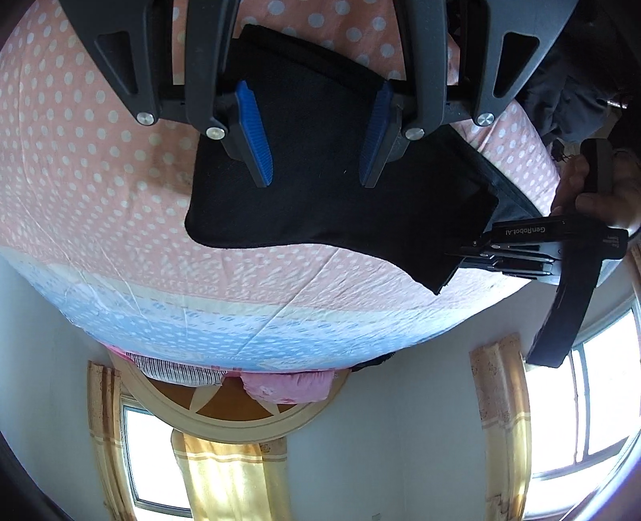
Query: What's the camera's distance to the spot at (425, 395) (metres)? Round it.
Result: 1.64 m
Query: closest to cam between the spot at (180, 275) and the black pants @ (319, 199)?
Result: the black pants @ (319, 199)
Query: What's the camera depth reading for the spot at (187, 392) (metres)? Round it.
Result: 1.34 m
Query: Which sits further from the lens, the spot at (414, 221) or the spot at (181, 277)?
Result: the spot at (181, 277)
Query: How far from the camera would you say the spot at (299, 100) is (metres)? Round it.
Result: 0.12 m
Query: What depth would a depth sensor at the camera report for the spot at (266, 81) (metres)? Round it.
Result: 0.11 m
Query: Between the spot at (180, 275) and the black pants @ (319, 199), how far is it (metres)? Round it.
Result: 0.26 m
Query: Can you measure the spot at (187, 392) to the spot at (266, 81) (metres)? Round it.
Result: 1.90 m
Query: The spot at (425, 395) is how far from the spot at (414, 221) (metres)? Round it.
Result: 2.08 m
